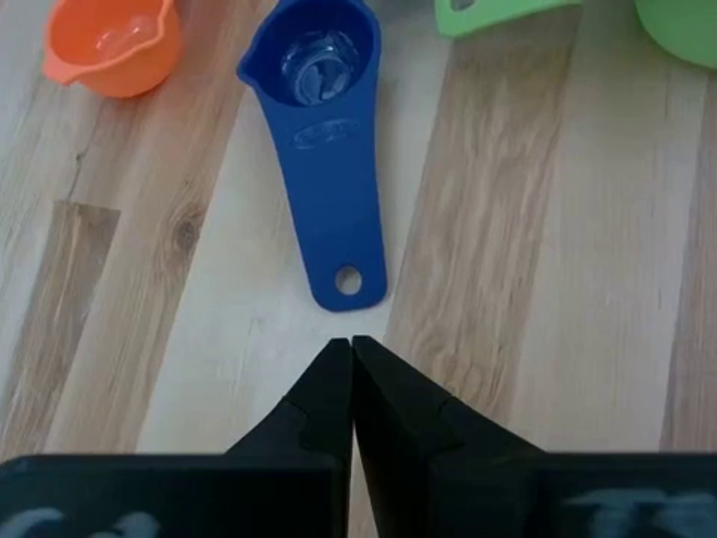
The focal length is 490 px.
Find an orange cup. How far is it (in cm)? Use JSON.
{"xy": [114, 42], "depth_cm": 23.4}
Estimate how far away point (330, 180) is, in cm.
17.9
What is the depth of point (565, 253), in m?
0.17
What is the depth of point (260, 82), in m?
0.20
